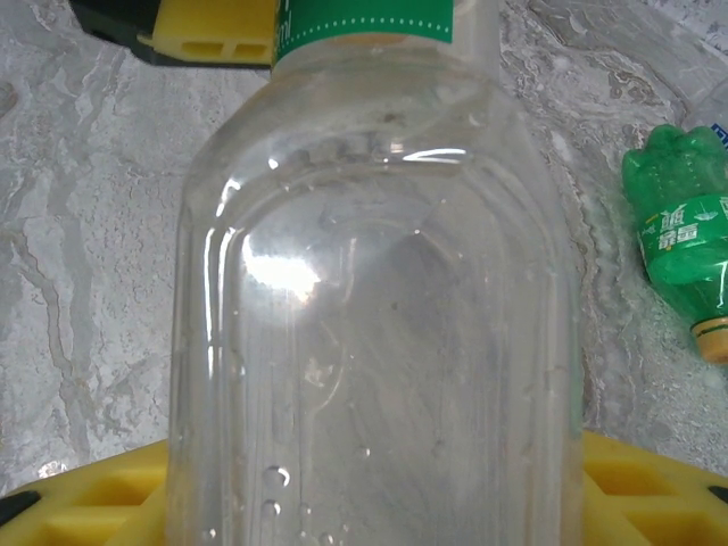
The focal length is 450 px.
<question>The spot at pixel (157, 502) is how far from the camera?
(a) 1 cm
(b) 2 cm
(c) 3 cm
(d) 6 cm</question>
<answer>d</answer>
<question>For this image, determine the depth of the spot at pixel (145, 323).
(a) 45 cm
(b) 26 cm</question>
<answer>b</answer>
<question>What's the extra depth of the spot at pixel (607, 130) beyond the spot at pixel (644, 432)?
(a) 18 cm
(b) 6 cm
(c) 8 cm
(d) 12 cm</question>
<answer>d</answer>
<question>Where along the depth axis is the spot at pixel (98, 425), counting from the camera?
(a) 23 cm
(b) 32 cm</question>
<answer>a</answer>
<question>The spot at pixel (14, 288) — depth?
(a) 26 cm
(b) 54 cm</question>
<answer>a</answer>
<question>Report the depth value at the spot at pixel (59, 507).
(a) 6 cm
(b) 3 cm</question>
<answer>a</answer>
<question>Length of the straight line joining the spot at pixel (157, 502) and the spot at pixel (14, 288)?
(a) 18 cm
(b) 27 cm</question>
<answer>b</answer>
